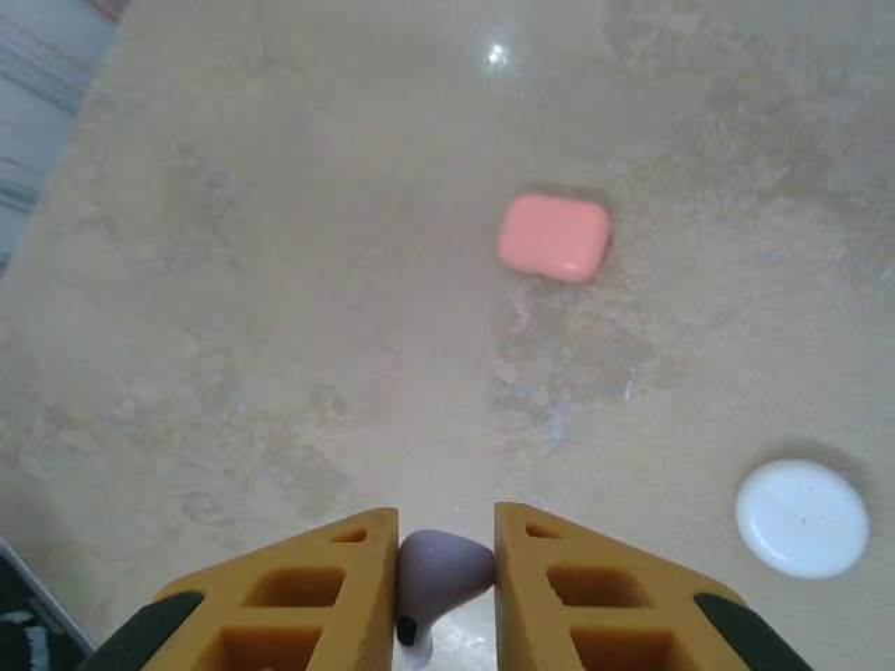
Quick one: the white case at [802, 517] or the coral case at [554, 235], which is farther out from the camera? the coral case
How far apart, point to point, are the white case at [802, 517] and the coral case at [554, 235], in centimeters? around 17.5 cm
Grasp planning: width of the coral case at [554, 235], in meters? around 0.059 m
